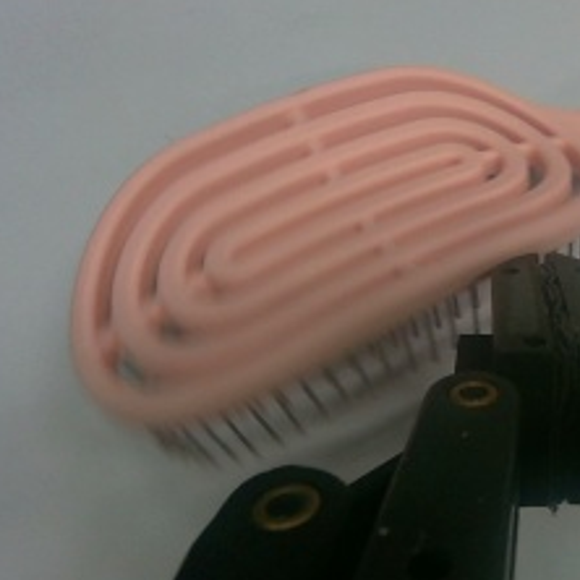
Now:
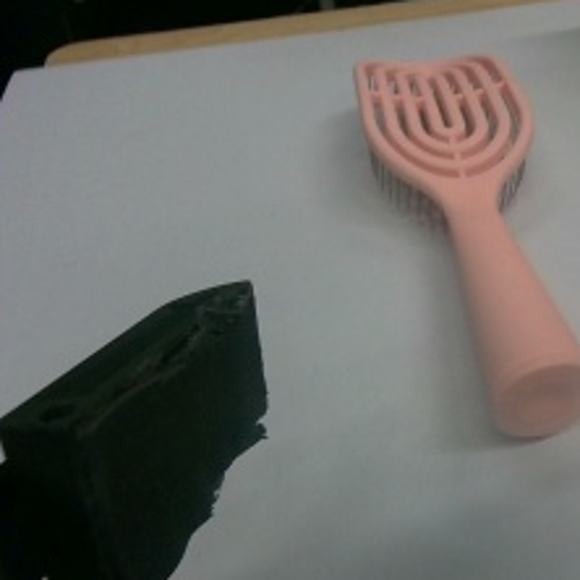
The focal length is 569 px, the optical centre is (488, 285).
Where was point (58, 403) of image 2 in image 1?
on the gripper
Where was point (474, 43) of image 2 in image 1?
out of view
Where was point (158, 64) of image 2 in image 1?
out of view
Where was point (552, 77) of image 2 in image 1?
out of view
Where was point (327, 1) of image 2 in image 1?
out of view
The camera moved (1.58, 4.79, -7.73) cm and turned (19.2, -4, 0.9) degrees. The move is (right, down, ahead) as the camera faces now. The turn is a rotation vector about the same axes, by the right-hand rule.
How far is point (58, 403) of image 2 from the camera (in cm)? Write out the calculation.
Same point in image 1: it moves with the camera, so can't triangulate
Depth by eye ~ 5.8 cm
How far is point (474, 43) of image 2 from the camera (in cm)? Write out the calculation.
Same point in image 1: out of view, so can't triangulate
Depth by eye ~ 38.4 cm
